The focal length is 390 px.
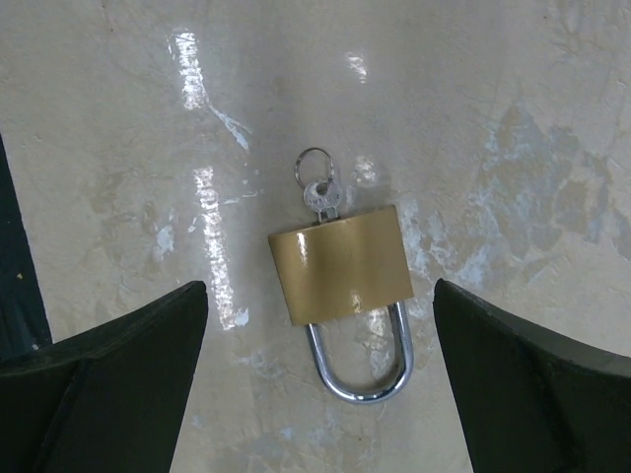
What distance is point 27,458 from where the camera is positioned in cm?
6.3

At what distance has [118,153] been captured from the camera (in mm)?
198

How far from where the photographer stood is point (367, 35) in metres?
0.193

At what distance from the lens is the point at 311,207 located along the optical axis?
0.205 metres

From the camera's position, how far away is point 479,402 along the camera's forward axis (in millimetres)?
106

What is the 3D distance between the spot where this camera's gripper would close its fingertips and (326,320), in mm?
56

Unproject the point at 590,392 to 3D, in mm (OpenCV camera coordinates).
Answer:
(43, 24, 61)

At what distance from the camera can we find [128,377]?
0.089 m

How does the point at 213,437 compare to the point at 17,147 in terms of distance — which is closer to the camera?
the point at 17,147

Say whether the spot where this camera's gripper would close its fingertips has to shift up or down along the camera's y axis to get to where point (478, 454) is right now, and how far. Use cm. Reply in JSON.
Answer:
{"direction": "down", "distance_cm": 4.1}

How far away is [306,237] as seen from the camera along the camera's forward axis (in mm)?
192

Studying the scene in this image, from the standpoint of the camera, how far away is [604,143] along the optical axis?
20.7cm

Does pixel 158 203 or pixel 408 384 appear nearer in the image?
pixel 158 203

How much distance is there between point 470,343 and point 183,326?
88 millimetres

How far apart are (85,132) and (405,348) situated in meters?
0.205

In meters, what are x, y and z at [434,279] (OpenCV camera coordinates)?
(0.062, 0.021, 0.217)

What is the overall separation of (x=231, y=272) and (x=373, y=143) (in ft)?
0.337

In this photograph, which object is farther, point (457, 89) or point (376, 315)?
point (376, 315)

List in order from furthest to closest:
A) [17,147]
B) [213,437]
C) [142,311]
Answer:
[213,437] > [17,147] > [142,311]

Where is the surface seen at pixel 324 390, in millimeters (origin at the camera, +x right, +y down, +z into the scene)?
(1, 87, 227)

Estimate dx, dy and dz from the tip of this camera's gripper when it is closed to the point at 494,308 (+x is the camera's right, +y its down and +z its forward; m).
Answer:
(0.051, 0.001, -0.038)

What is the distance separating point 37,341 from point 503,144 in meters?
0.278

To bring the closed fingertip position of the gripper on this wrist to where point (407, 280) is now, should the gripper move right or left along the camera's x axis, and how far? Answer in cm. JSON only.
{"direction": "right", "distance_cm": 4.5}

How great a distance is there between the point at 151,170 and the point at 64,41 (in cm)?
7.3

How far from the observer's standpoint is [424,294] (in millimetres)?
218

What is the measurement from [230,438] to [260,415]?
0.078 ft

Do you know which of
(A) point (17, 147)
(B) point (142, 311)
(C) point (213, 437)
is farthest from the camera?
(C) point (213, 437)
